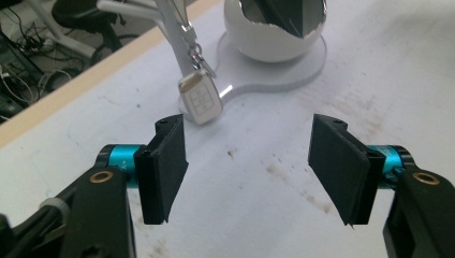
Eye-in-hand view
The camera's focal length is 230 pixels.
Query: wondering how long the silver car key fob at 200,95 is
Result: approx. 6 centimetres
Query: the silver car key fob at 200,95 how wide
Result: approx. 4 centimetres
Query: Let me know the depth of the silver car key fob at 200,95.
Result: approx. 27 centimetres
